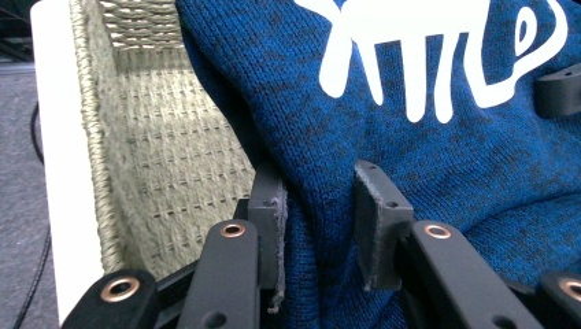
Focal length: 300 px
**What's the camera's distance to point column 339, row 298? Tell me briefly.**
3.6 in.

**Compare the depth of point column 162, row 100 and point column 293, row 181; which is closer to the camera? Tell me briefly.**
Pretty sure it's point column 293, row 181.

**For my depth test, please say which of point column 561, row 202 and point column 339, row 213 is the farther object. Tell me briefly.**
That would be point column 561, row 202.

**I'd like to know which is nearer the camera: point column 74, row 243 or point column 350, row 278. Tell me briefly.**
It looks like point column 350, row 278 is nearer.

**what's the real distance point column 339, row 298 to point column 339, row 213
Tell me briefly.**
Estimated: 1.1 in.

